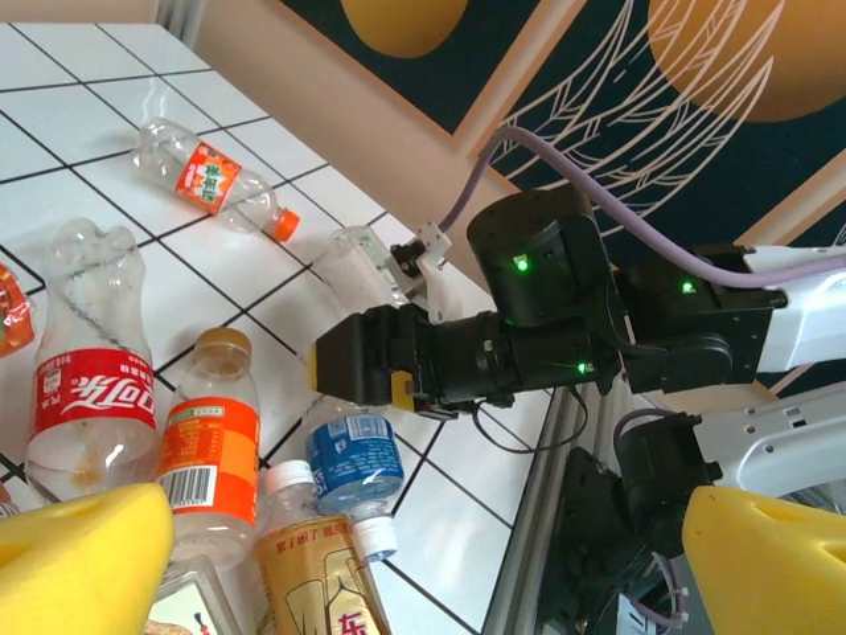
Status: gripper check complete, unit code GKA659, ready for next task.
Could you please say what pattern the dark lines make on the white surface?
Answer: A grid of squares
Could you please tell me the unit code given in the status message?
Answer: GKA659
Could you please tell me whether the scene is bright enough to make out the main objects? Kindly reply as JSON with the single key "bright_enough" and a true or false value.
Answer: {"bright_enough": true}
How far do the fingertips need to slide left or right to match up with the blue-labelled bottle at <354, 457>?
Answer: left: 46 mm
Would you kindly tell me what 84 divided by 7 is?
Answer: 84 divided by 7 is 12.
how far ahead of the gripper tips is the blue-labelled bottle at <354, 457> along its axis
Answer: 203 mm
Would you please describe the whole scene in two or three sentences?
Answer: Several plastic bottles and other containers lie on a white surface. A black and white robot arm with small lights reaches in from the right, and yellow gripper fingers show at the lower corners. Behind them is a dark panel decorated with round shapes and pale lines.
